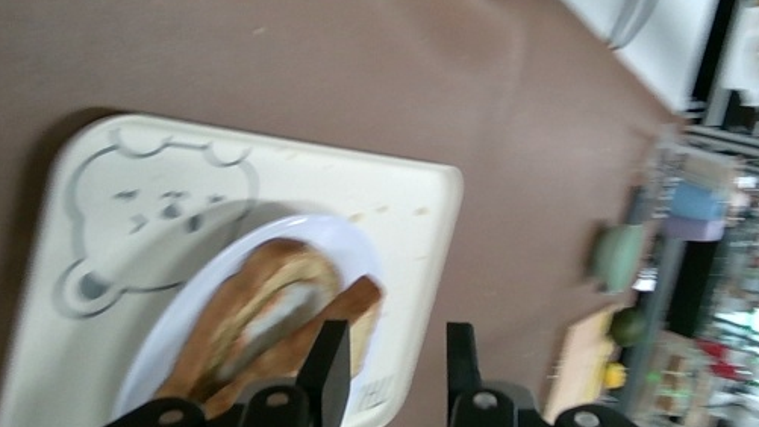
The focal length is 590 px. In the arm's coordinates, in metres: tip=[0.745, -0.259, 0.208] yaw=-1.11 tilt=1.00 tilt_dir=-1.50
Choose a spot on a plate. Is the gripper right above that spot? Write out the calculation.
Plate: at (332, 235)
Spot straight below the gripper: (48, 194)
Error right in the image ~ 0.165 m
Error up in the image ~ -0.102 m
Image right, in the arm's axes = (cos(yaw), sin(yaw)) = (cos(-1.11), sin(-1.11)) = (0.445, -0.896)
Image up, in the arm's axes = (-sin(yaw), cos(yaw)) = (0.896, 0.445)
Move = error right * image right + error up * image up = 0.165 * (0.445, -0.896) + (-0.102) * (0.896, 0.445) = (-0.018, -0.193) m
Target = tip + move = (0.745, -0.259) + (-0.018, -0.193) = (0.727, -0.452) m
Length of the move = sqrt((-0.018)**2 + (-0.193)**2) = 0.194 m
Lined up (within 0.02 m)? 0.194 >= 0.02, so no
